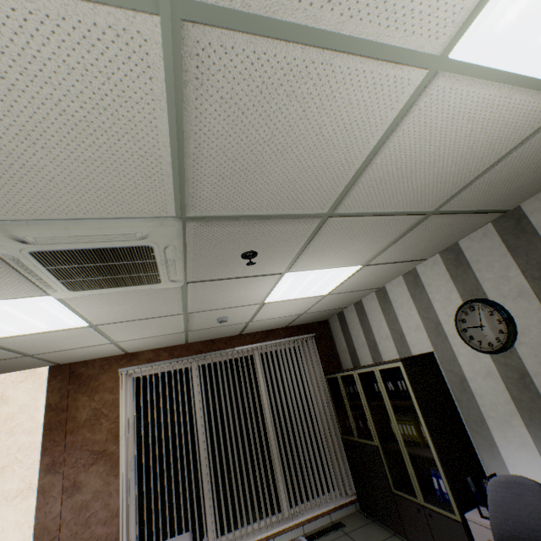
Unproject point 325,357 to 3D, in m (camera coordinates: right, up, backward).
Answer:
(1.16, -1.84, -5.69)

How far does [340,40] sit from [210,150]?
2.07 ft

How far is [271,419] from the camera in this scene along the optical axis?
480cm

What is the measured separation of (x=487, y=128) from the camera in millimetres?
1464

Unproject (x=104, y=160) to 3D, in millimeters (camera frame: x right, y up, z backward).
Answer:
(-702, 466, -1144)

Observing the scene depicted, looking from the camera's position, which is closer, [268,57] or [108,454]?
[268,57]

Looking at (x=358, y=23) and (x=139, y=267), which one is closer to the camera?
(x=358, y=23)

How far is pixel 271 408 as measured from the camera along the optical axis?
17.0 ft

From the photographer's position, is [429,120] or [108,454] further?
[108,454]

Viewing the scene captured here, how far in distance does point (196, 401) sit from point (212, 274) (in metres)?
3.42

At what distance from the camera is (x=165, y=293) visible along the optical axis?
104 inches

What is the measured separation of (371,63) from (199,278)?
1976 millimetres

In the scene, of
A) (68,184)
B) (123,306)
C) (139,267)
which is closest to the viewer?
(68,184)

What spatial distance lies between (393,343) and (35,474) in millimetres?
5544

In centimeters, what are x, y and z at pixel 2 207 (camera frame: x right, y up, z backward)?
(-125, 29, -126)

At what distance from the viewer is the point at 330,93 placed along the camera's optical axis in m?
1.08

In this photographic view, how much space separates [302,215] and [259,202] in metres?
0.39

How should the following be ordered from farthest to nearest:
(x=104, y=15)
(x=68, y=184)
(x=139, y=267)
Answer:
(x=139, y=267) → (x=68, y=184) → (x=104, y=15)

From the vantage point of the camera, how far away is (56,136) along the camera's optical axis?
1.01 metres

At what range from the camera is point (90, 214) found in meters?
1.42

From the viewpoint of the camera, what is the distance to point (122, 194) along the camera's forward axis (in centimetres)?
134

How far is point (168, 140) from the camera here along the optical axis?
44.3 inches

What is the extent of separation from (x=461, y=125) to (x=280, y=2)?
1.14 metres
